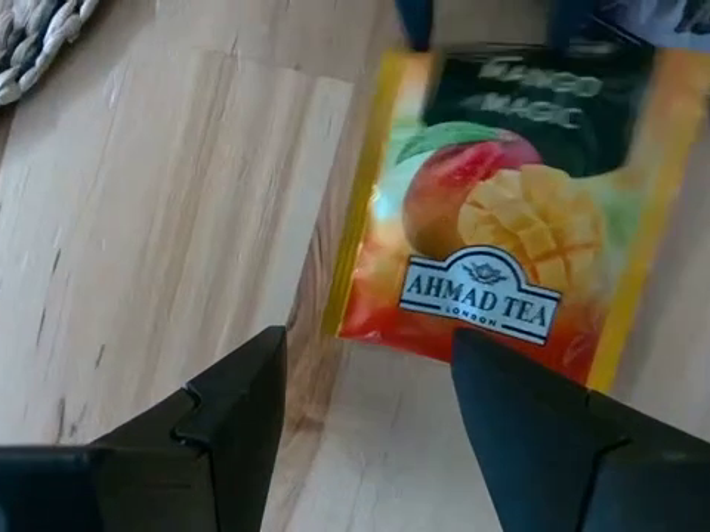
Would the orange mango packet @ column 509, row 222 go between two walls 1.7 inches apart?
No
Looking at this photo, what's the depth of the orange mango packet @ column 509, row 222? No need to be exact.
It's about 4 inches away.
